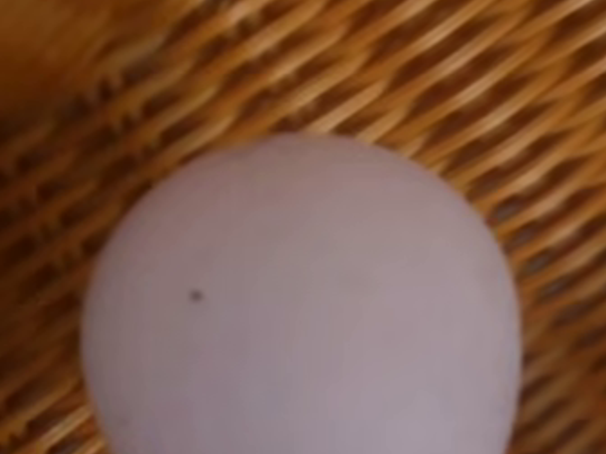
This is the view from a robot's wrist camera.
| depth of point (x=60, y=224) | 0.165 metres |
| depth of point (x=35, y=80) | 0.155 metres |
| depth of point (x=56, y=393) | 0.169 metres |
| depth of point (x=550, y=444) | 0.180 metres |
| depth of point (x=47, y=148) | 0.163 metres |
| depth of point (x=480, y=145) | 0.172 metres |
